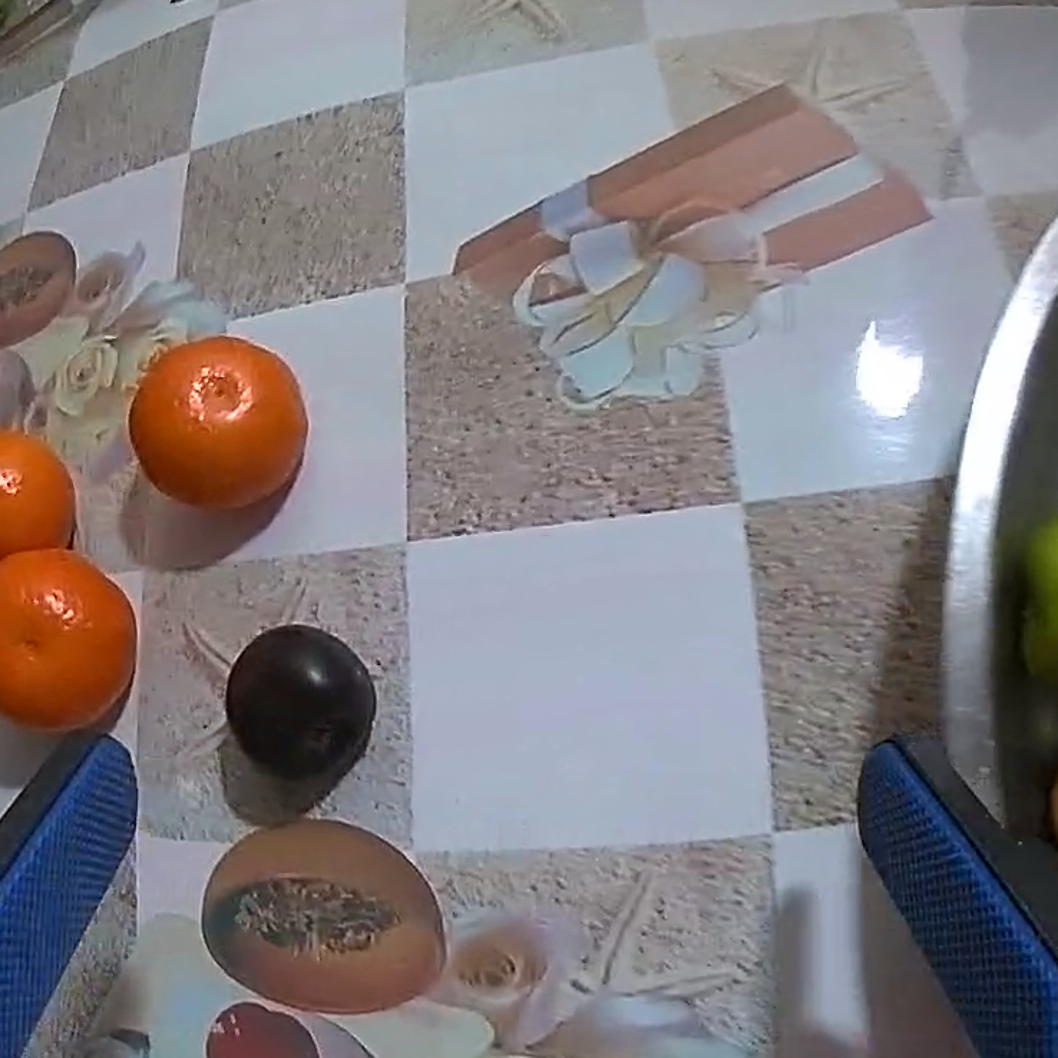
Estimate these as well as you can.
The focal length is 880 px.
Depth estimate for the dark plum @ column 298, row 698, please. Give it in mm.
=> The camera is 150 millimeters from the dark plum @ column 298, row 698.
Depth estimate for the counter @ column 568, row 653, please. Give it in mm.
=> The camera is 161 millimeters from the counter @ column 568, row 653.
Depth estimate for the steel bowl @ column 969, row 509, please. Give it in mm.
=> The camera is 118 millimeters from the steel bowl @ column 969, row 509.
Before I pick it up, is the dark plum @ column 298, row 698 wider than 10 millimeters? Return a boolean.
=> true
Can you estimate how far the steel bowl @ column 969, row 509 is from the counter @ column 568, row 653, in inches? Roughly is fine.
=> Around 3 inches.
